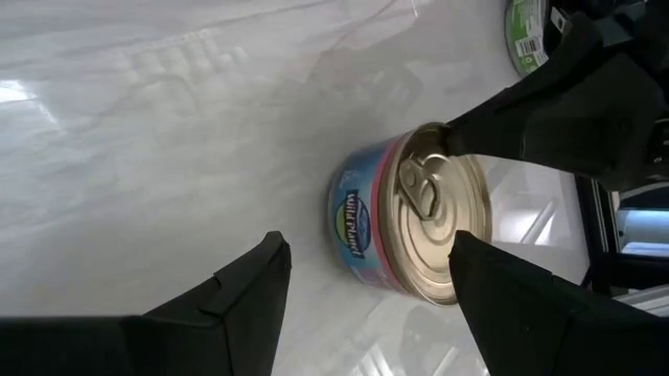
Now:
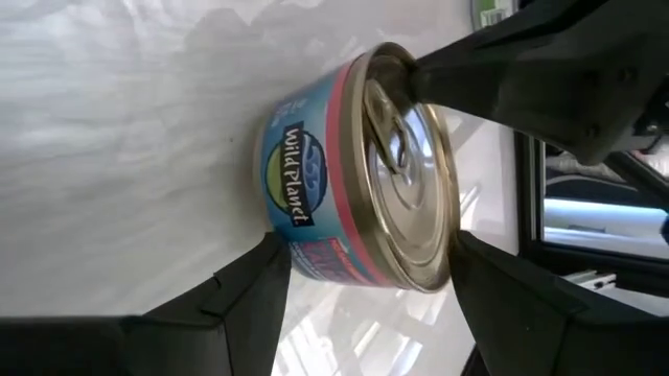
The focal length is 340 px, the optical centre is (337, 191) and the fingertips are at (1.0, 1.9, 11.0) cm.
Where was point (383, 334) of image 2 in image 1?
[460, 360]
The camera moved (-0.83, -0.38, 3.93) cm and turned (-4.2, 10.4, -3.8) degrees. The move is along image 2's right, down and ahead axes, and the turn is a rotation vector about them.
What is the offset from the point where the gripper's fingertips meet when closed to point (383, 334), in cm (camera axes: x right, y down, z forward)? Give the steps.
In image 1: (460, 360)
Lens distortion: small
With the camera's turn undone = (460, 360) rotated by (4.2, -10.4, 3.8) degrees = (381, 329)
Shift in y = 329 - 334 = -5 px, too small to triangulate
Depth by eye: about 20.8 cm
Right of the camera = (x - centre x) * depth / focal length = (383 - 337) * 20.8 / 340 = 2.8 cm
Down from the camera = (y - centre y) * depth / focal length = (334 - 191) * 20.8 / 340 = 8.7 cm
Offset = (right, down, depth) - fingertips = (2.8, 8.7, 20.8) - (1.0, 1.9, 11.0) = (1.8, 6.8, 9.8) cm
Between the fingers? no
